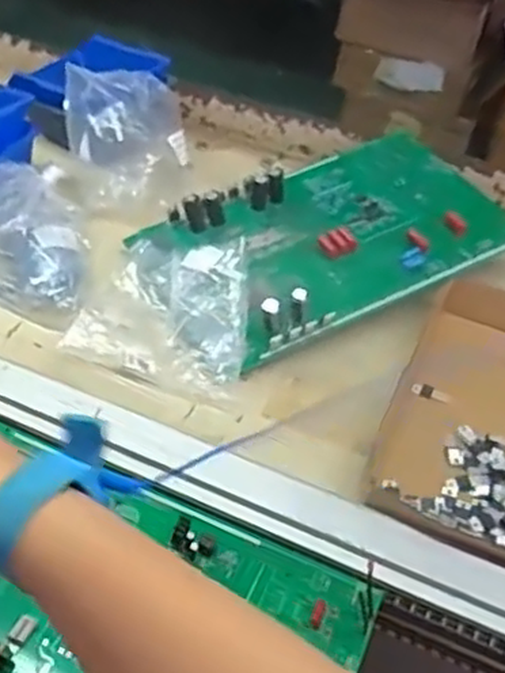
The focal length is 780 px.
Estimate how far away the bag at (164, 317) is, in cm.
63.2
